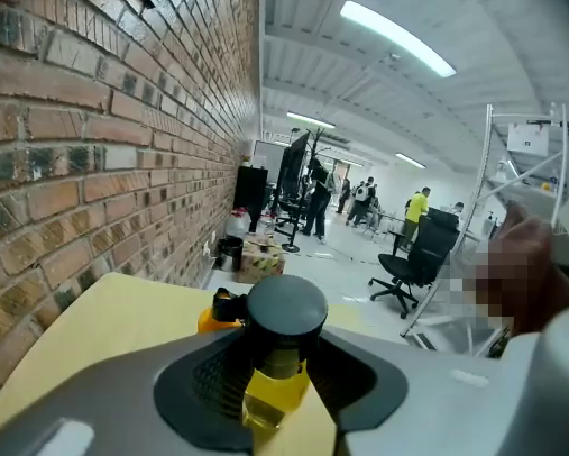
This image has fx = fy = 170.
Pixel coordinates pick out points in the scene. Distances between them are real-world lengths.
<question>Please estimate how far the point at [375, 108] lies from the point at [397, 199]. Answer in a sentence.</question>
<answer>It's about 2.68 metres.</answer>
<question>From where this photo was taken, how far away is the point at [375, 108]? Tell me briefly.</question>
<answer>Estimated at 2.96 metres.</answer>
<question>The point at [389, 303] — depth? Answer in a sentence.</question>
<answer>The depth is 1.65 metres.</answer>
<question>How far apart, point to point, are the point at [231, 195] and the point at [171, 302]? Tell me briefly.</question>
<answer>Around 1.98 metres, point to point.</answer>
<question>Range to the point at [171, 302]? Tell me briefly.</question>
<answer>0.27 metres.</answer>
